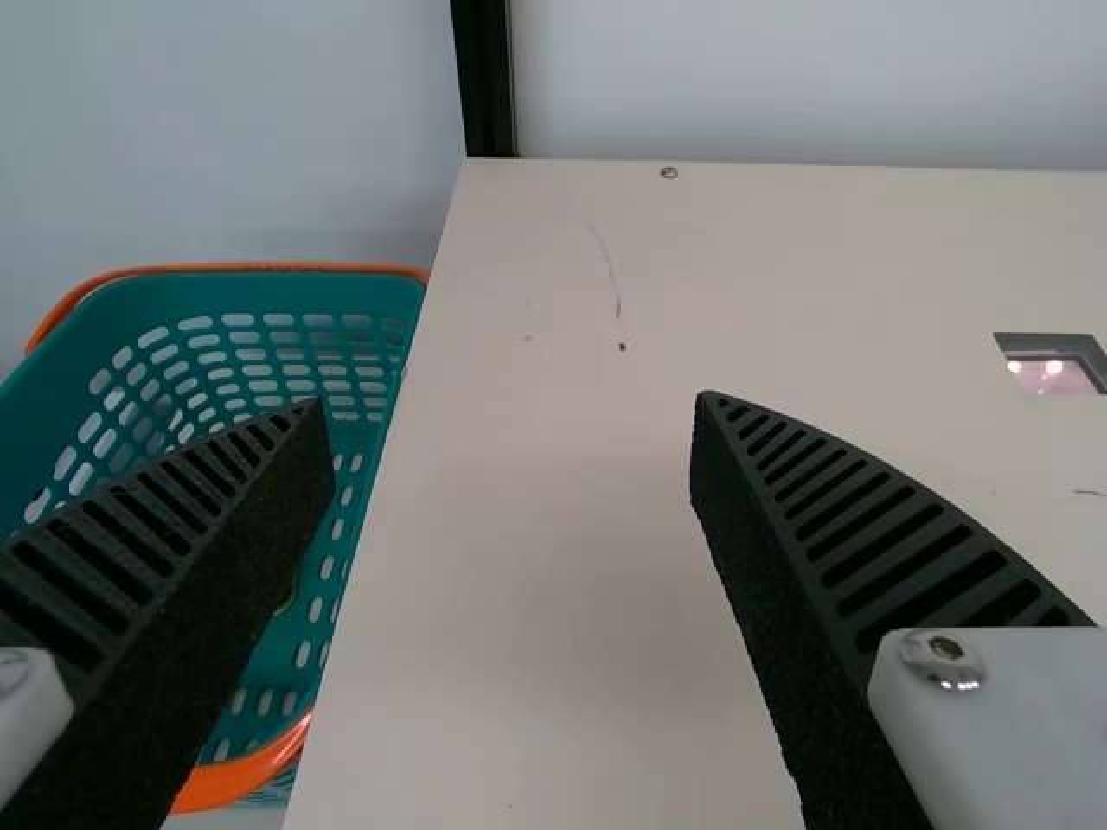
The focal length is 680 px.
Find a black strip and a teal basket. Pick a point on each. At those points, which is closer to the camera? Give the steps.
Black strip: pixel (474, 76), depth ≈ 49.3 cm
Teal basket: pixel (166, 358), depth ≈ 56.3 cm
Comparison: 49.3 < 56.3
Closer: black strip
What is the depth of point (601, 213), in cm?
49.2
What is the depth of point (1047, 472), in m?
0.35
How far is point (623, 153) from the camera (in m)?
0.58
